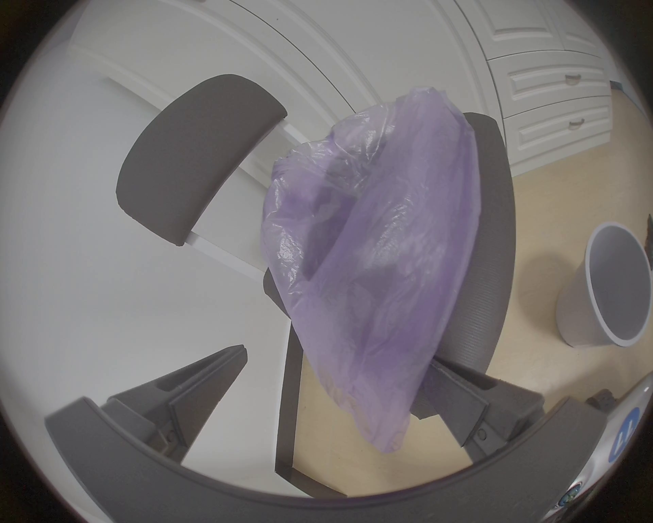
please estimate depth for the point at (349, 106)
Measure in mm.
363 mm
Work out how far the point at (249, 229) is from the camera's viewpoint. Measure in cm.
75.8 cm
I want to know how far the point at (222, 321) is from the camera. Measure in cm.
54.7 cm
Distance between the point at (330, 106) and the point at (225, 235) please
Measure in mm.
593 mm
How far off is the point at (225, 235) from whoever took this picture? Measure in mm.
661 mm
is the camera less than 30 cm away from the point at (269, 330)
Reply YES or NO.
NO
